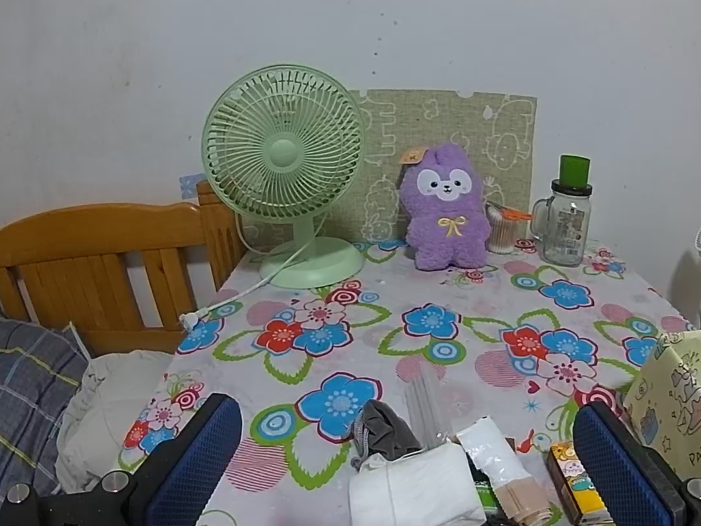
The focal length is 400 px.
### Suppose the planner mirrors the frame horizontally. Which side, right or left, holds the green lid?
Left.

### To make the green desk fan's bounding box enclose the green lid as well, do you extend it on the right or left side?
Right.

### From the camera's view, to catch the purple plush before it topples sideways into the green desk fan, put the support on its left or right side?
Left.

